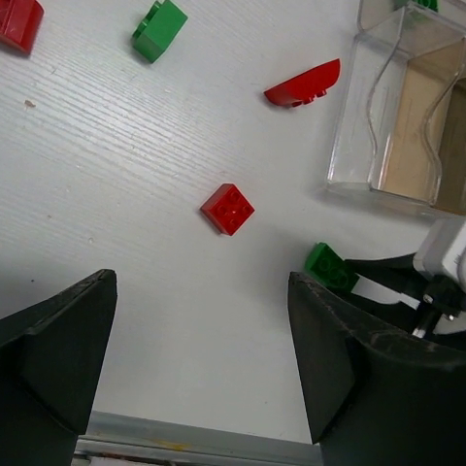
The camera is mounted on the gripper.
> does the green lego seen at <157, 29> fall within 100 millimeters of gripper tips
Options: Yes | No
No
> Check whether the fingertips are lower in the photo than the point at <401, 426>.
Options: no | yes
no
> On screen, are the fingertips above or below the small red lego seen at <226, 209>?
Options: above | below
below
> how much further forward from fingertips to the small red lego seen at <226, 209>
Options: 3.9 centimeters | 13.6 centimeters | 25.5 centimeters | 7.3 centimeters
13.6 centimeters
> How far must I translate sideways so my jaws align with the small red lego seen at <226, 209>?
Right: 1.5 centimeters.
